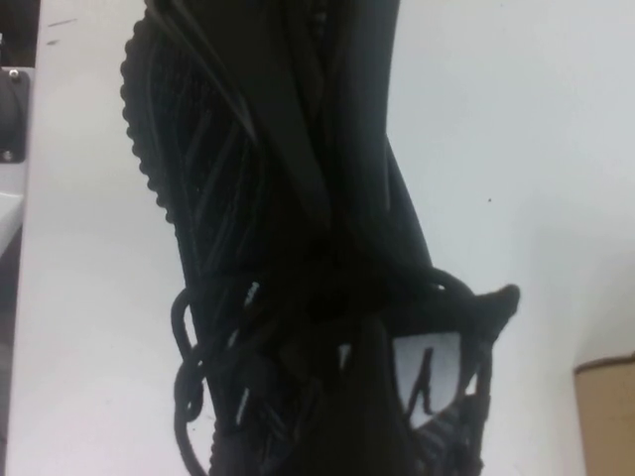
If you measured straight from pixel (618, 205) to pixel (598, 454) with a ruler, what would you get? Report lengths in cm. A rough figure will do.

22 cm

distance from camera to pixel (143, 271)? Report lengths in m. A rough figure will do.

0.44 m

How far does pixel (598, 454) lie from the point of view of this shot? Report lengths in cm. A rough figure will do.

43 cm

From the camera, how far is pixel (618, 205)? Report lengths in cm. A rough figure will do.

53 cm

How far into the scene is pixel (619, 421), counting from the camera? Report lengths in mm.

405 mm

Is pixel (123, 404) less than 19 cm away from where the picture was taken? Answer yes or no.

No

